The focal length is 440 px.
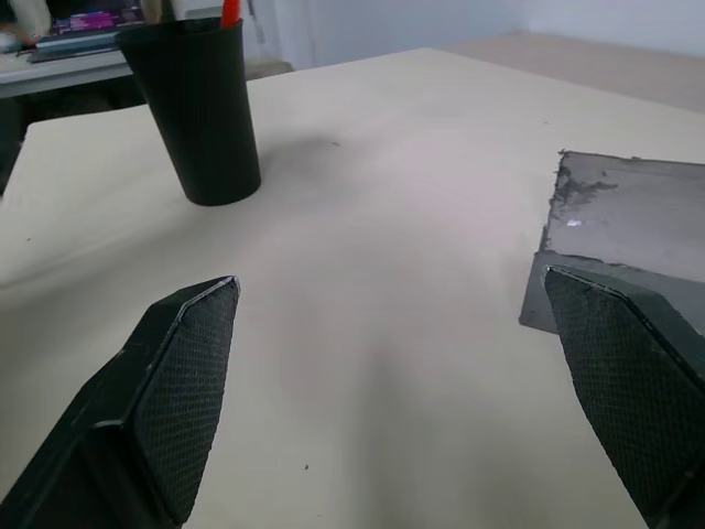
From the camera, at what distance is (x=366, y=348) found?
0.645 feet

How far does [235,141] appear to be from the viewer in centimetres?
30.2

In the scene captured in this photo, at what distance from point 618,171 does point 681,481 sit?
224 millimetres

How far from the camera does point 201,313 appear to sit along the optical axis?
0.079m

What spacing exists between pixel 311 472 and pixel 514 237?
174mm

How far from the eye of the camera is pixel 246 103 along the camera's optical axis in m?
0.307

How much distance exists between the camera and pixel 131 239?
0.965 ft

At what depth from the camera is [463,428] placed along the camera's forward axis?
0.513 ft

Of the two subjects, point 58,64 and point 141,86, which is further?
point 58,64

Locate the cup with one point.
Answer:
[199, 110]

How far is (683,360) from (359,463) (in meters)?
0.116

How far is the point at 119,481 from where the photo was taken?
0.187 feet

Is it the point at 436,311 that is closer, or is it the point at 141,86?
the point at 436,311

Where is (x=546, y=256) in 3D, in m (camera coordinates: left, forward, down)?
(-0.090, 0.195, -0.004)

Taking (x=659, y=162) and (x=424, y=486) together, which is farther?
(x=659, y=162)

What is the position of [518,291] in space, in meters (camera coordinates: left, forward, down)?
(-0.086, 0.217, 0.014)

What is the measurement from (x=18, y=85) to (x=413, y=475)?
121.5cm

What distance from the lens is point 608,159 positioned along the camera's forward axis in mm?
241
